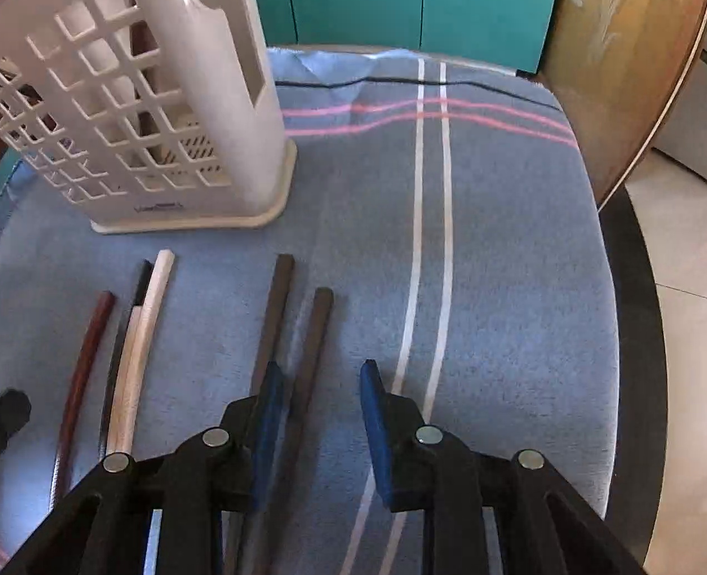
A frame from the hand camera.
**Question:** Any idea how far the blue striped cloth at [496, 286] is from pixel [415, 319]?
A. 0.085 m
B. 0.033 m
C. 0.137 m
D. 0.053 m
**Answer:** B

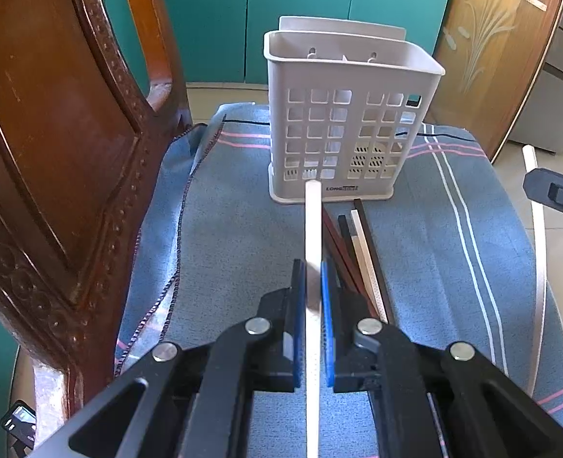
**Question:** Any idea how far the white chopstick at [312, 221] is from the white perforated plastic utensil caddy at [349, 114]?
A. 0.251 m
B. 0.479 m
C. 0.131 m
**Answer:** C

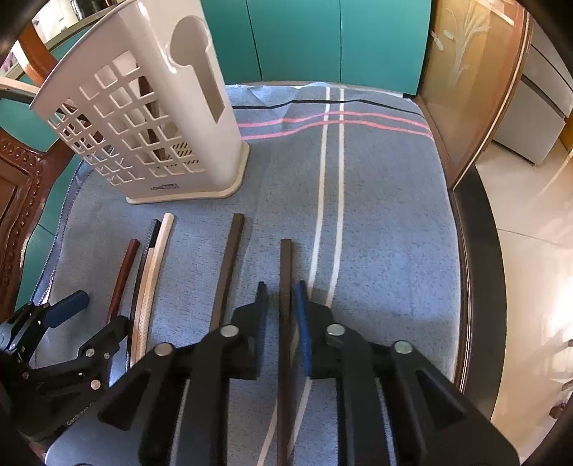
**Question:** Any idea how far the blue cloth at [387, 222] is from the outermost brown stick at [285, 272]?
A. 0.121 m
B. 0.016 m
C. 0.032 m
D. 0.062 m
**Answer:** D

